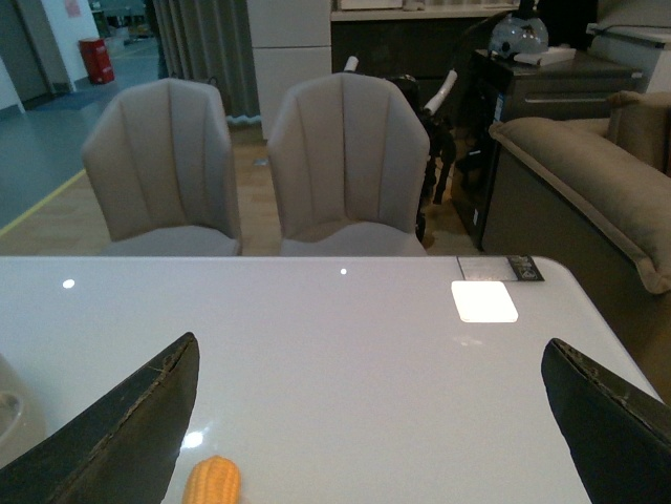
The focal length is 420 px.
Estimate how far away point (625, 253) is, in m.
0.999
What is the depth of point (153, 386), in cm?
7.9
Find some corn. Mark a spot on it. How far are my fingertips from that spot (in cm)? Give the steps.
Where the fingertips would meet: pixel (368, 350), depth ≈ 10.0 cm
Corn: pixel (213, 483), depth ≈ 36.1 cm
Ahead = object depth − fingertip depth = 36.1 − 10.0 = 26.1 cm
Right of the fingertips ≈ -11.4 cm
Down from the fingertips ≈ 17.5 cm
Straight-line distance = √(ahead² + right² + down²) = √(26.1² + (-11.4)² + 17.5²) = 33.4 cm
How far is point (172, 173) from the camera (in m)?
1.261
